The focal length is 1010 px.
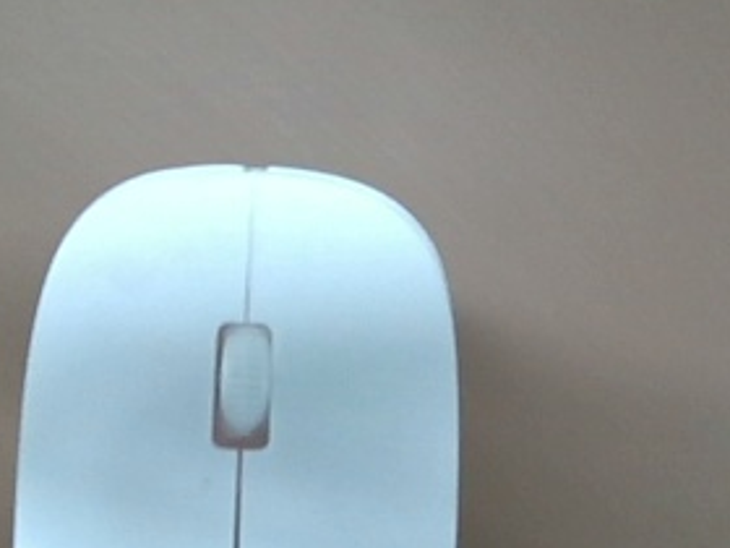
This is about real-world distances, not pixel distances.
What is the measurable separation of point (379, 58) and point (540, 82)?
4.2 centimetres

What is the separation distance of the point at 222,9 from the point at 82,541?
6.56 inches

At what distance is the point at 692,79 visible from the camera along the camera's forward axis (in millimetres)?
266

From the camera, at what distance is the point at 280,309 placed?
5.07 inches

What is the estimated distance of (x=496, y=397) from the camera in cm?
26.9

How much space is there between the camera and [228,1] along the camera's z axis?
258 millimetres

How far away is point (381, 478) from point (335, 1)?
0.162m

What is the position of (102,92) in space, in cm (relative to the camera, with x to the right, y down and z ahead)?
(-6.8, -4.7, 25.8)

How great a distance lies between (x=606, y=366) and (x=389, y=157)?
7.9 cm

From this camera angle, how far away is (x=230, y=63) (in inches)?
10.21

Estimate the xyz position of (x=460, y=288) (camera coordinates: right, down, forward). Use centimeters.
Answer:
(2.4, 0.4, 26.7)

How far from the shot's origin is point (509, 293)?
26.7cm

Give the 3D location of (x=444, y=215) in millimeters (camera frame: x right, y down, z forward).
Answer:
(20, -15, 265)

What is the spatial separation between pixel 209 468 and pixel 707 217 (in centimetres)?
18.3

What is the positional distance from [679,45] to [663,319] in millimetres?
71

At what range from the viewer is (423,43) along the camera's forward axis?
26.2 cm

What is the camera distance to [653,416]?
27.2 centimetres

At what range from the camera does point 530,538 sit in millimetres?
273
